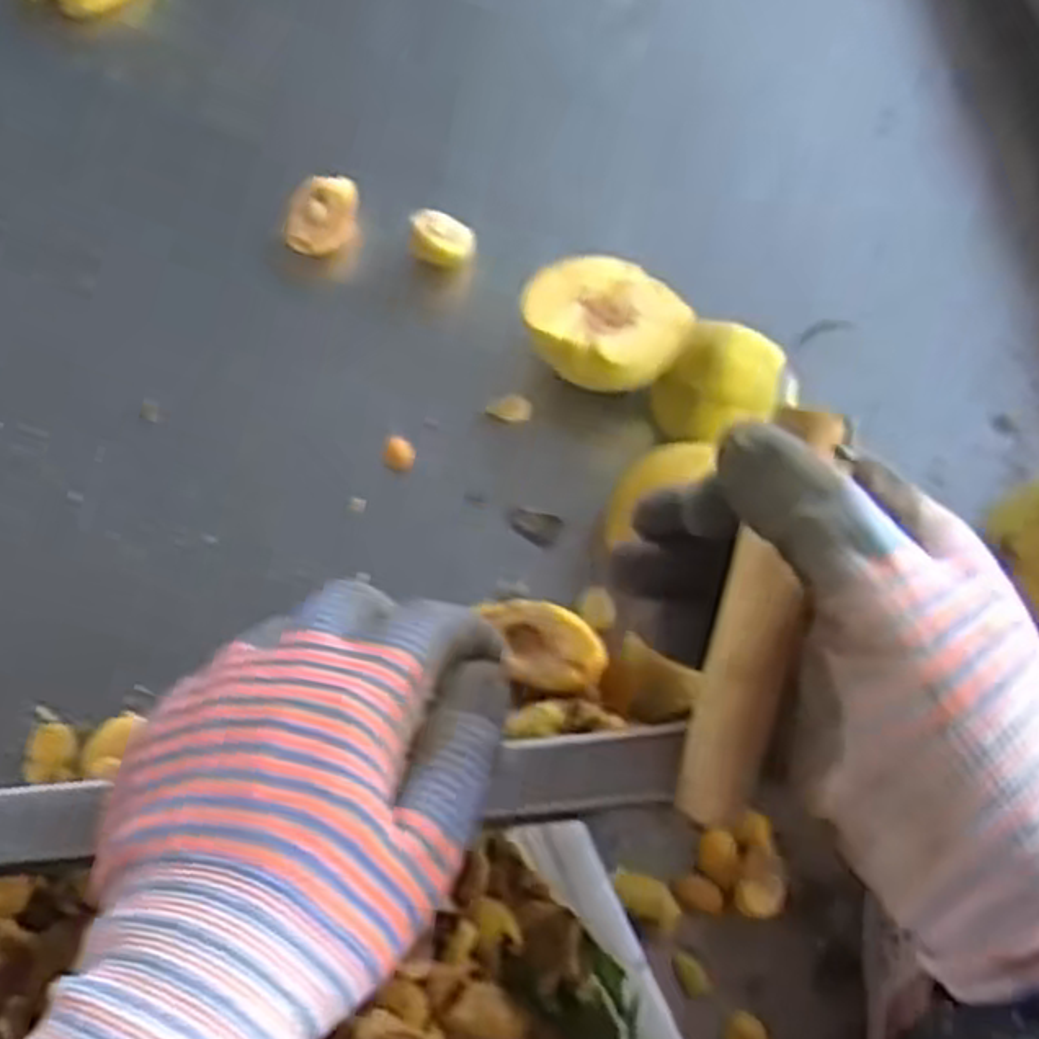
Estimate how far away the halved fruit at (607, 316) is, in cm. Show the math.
Opposite edges: (521, 319), (696, 319)
True size ~ 6.9 cm
Size in pixels = 696 - 521 = 175 px
Focal length ~ 1140 px
Depth = focal length * true size / size in pixels = 1140 * 6.9 / 175 = 44.9 cm
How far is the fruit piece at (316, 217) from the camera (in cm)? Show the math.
Opposite edges: (320, 175), (320, 258)
True size ~ 3.6 cm
Size in pixels = 258 - 175 = 83 px
Depth = focal length * true size / size in pixels = 1140 * 3.6 / 83 = 49.4 cm
